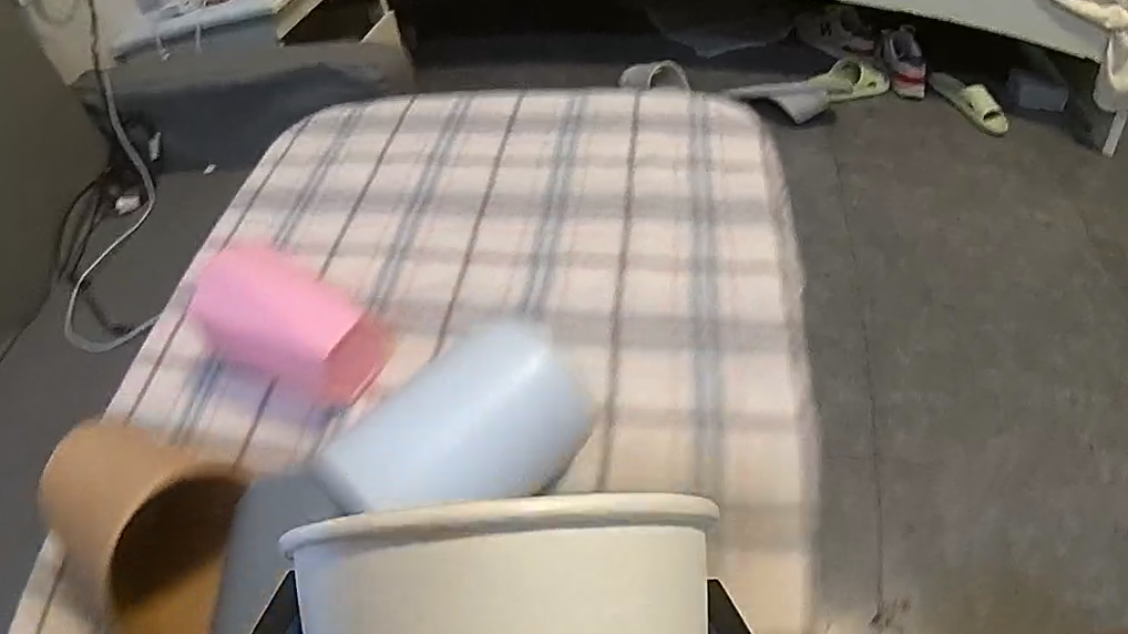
Q: Suppose the robot wants the pink faceted cup dead centre in its view. Should it rotate the camera left or right?
A: left
Q: To remove the pink faceted cup from the shot by discarding one half, right or left, which half goes?
A: left
